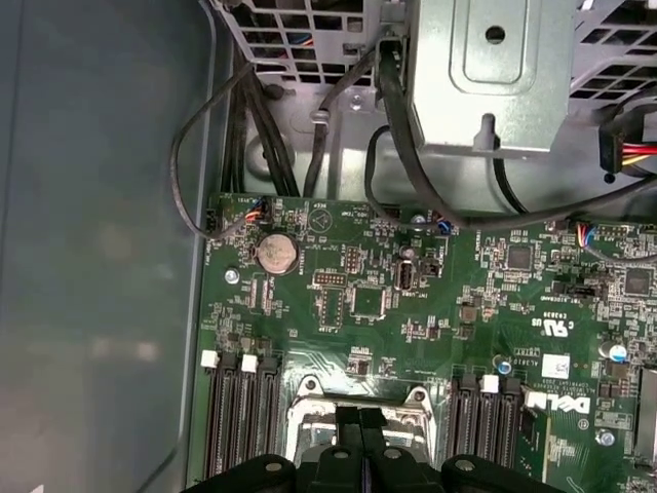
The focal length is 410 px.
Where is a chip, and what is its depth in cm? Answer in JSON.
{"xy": [638, 277], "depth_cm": 19.9}
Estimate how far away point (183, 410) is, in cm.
20.9
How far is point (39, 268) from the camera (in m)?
0.11
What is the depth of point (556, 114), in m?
0.12
